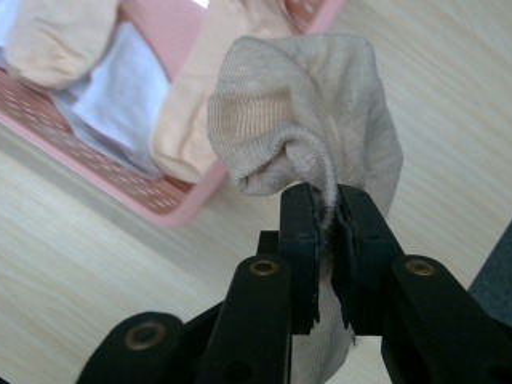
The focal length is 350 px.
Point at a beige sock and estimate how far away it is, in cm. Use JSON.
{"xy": [60, 31], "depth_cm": 26.4}
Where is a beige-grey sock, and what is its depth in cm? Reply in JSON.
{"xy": [301, 125], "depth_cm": 12.1}
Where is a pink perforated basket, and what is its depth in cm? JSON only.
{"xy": [164, 31], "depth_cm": 29.3}
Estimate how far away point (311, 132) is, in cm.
11.5
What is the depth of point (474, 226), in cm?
31.6
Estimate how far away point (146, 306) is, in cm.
28.9
